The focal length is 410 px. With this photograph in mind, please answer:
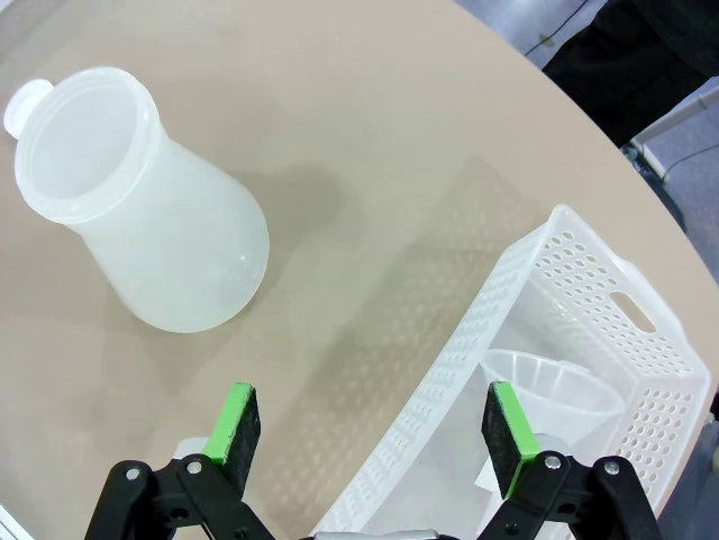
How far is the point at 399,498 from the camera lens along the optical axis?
0.833ft

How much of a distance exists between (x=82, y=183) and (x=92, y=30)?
0.998 ft

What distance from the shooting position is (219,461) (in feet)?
0.333

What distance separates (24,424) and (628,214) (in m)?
0.539

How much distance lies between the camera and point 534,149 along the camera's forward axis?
1.030ft

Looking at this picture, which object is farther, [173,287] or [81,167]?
[173,287]

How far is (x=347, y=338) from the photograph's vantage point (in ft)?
0.868

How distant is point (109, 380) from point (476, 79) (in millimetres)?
368

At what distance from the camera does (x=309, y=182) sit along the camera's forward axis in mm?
275

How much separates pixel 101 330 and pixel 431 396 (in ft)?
0.712

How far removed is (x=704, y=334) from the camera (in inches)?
13.01

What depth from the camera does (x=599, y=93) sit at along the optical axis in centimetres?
69.7

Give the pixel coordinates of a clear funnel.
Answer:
(551, 388)

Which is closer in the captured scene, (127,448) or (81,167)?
(81,167)

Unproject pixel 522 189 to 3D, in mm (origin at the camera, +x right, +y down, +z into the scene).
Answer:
(129, -69, 305)

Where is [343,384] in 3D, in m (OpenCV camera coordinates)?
(-0.012, 0.070, 0.260)

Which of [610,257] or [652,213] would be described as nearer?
[610,257]

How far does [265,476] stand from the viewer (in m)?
0.241
